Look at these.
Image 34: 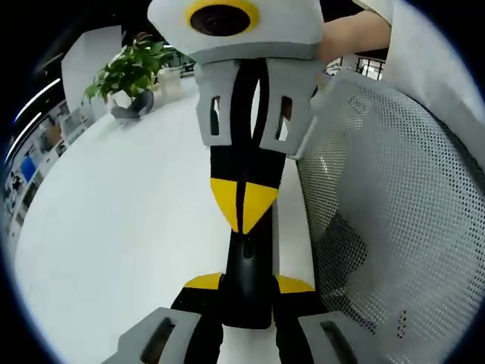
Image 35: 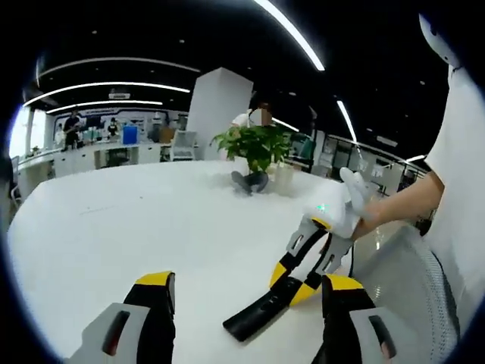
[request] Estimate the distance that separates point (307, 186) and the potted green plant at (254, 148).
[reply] I'd say 19.7 inches.
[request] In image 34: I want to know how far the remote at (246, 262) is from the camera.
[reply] It's roughly 4.9 inches from the lens.
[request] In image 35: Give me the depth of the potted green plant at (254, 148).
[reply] About 27.1 inches.
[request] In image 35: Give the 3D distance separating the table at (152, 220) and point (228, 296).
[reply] About 10.9 inches, straight-line.
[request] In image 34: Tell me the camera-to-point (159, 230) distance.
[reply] 6.0 inches or so.
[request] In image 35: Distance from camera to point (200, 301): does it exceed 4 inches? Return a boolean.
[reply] True
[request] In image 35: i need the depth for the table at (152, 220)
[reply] 13.8 inches, roughly.
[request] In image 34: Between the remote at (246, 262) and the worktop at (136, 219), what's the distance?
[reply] My estimate is 5.7 inches.
